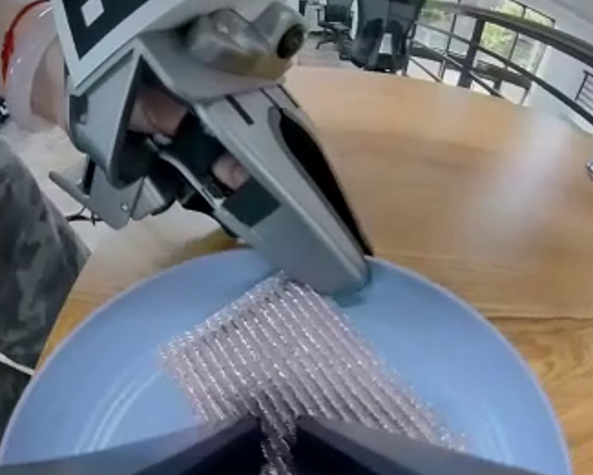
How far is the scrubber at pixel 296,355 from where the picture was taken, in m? 0.123
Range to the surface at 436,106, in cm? 40.1
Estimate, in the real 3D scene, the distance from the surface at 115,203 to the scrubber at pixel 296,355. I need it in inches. 5.0
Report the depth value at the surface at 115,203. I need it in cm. 13.7
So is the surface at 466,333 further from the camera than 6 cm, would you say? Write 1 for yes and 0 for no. 1
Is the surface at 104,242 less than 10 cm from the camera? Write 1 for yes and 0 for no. 0
